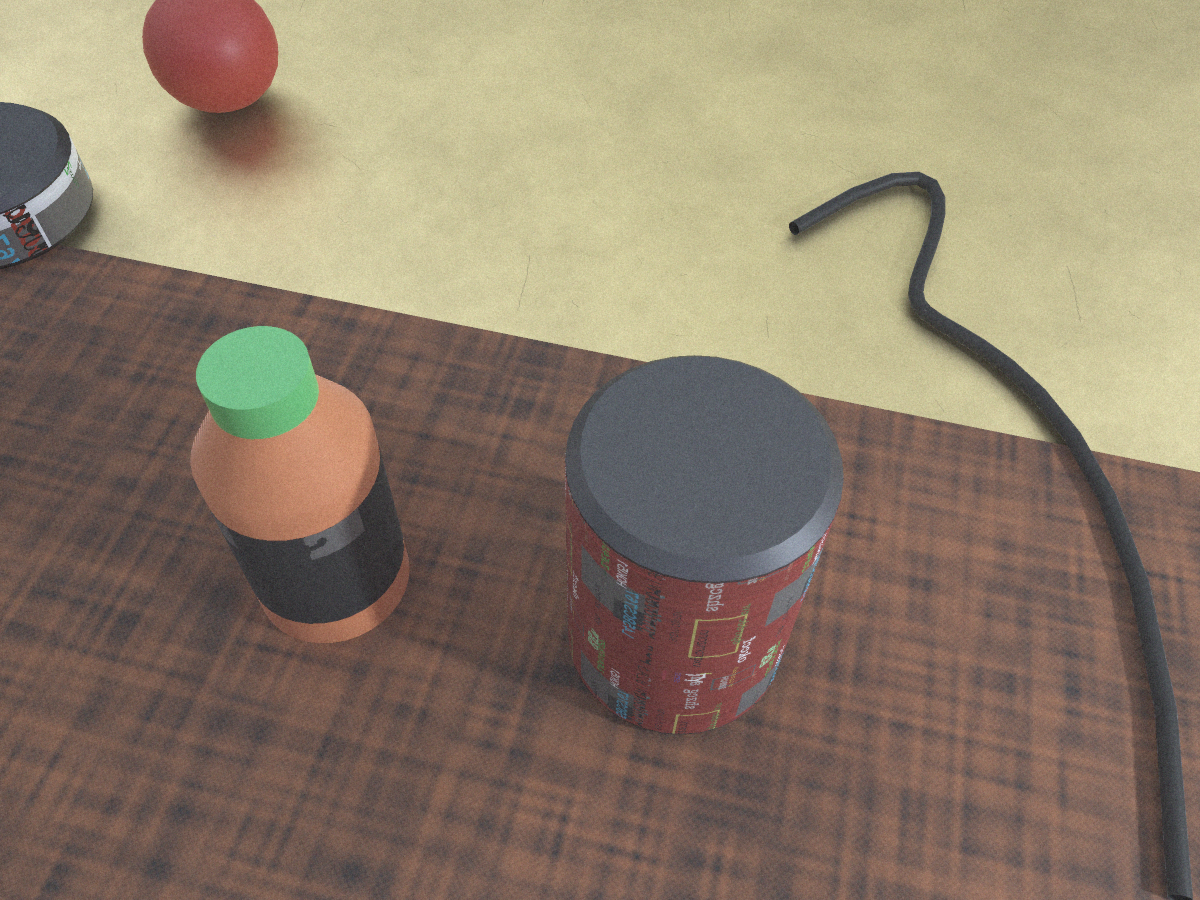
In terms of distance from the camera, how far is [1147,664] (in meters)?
0.347

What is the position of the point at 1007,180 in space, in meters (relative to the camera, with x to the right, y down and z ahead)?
(0.205, -0.135, 0.508)

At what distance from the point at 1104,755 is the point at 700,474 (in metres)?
0.182

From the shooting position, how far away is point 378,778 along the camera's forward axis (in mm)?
323

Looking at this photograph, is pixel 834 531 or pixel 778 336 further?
pixel 778 336

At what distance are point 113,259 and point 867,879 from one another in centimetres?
40.4

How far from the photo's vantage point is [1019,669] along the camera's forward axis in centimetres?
35.0

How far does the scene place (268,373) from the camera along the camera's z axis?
0.896 feet

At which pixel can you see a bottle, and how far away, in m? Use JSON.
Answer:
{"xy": [298, 487], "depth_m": 0.285}

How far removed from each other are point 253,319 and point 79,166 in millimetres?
120

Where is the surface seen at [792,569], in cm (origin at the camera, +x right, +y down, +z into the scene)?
(4.9, 3.0, 25.6)

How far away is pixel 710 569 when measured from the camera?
0.247 metres

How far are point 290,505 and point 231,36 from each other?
308 millimetres

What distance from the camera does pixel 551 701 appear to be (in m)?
0.340

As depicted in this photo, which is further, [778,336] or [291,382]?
[778,336]

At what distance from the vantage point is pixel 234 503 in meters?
0.286

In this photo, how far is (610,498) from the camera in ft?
0.842
